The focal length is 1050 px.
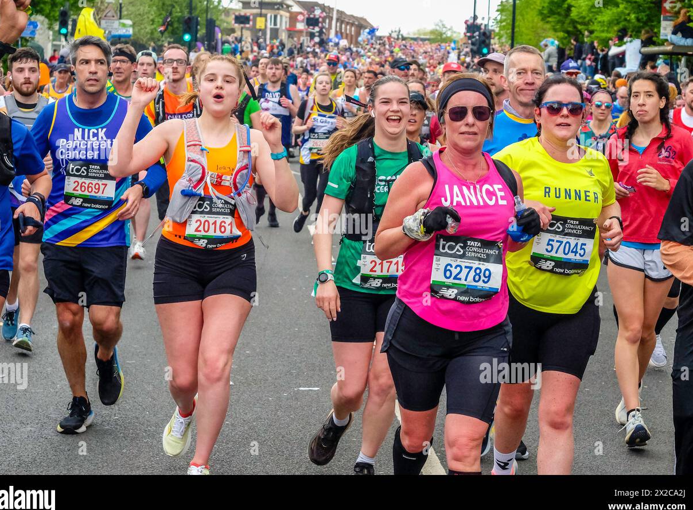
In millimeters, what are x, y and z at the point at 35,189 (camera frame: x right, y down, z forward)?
(-1683, -355, 5663)

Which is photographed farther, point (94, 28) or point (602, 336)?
point (94, 28)

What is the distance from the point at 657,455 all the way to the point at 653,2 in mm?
22726

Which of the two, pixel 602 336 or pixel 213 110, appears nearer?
pixel 213 110

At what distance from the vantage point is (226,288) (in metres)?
5.27

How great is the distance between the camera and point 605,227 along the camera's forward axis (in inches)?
197

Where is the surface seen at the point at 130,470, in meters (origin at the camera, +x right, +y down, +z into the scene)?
(-1.14, 1.13, 5.52)

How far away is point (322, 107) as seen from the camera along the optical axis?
1448 centimetres

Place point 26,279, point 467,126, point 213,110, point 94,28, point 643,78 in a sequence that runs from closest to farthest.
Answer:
point 467,126, point 213,110, point 643,78, point 26,279, point 94,28

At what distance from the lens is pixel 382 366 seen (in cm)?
539

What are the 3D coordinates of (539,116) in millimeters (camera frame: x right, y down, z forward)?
(964, -692, 5241)

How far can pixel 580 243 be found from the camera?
16.4 ft

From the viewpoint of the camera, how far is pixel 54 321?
901cm

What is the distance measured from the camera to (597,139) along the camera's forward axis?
9.79m

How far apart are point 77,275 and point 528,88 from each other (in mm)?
2892

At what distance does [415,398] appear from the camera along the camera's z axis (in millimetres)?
4511

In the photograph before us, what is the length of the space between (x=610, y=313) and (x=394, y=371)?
6.11 m

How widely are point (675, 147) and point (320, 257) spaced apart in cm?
276

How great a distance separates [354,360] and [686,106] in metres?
7.59

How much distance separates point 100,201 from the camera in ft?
20.7

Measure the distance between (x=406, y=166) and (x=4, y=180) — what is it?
2.05 meters

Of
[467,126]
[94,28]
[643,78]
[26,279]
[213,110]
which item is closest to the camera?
[467,126]

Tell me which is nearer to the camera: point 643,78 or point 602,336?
point 643,78
